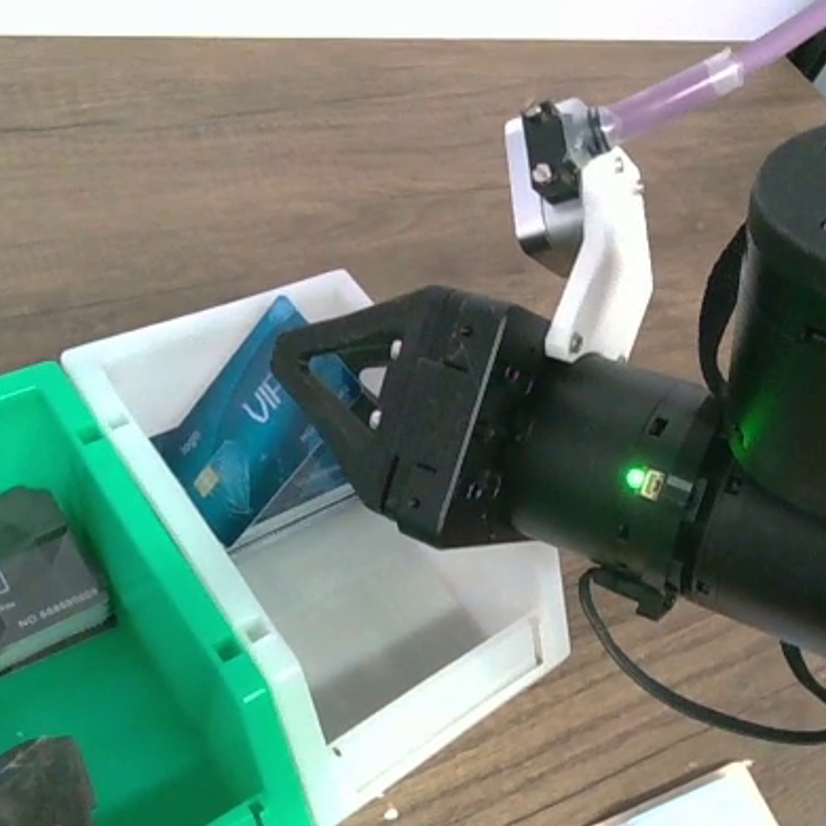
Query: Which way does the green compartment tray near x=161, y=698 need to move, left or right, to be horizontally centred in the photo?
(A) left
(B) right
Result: B
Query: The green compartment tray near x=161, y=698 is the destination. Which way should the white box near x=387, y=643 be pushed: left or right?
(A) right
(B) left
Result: B
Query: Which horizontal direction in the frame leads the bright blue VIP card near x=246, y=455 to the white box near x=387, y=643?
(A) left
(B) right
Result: B
